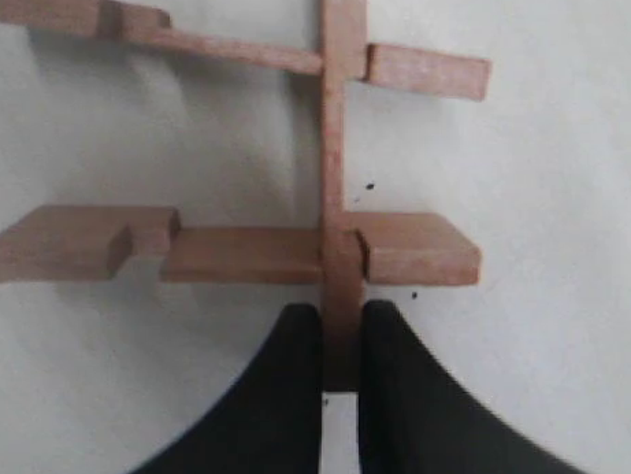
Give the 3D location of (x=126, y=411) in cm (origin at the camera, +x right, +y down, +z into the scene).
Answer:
(-3.5, 3.3, 12.9)

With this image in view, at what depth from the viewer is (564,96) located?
0.403ft

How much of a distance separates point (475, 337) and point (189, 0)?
82 millimetres

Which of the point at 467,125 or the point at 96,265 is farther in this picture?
the point at 467,125

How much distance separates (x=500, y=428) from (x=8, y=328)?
0.089 m

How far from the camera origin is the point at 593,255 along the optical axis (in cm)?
13.1

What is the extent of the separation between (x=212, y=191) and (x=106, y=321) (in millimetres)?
31

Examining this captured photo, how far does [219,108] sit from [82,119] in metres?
0.023

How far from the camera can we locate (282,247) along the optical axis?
11.3 centimetres

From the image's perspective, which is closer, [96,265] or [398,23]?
[96,265]

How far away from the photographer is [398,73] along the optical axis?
96 millimetres

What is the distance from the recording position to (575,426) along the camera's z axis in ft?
0.459

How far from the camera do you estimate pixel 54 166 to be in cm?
11.7

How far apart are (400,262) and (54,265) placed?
4.9 centimetres

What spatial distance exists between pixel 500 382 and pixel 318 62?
75 millimetres

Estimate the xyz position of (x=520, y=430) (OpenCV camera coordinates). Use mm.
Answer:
(41, 39, 139)

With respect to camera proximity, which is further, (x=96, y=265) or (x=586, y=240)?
(x=586, y=240)

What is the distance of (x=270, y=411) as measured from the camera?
0.081 meters

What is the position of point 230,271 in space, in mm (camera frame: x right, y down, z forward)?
(-13, 5, 104)

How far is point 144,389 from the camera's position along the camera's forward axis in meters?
0.129

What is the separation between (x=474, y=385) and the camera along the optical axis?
0.444 feet
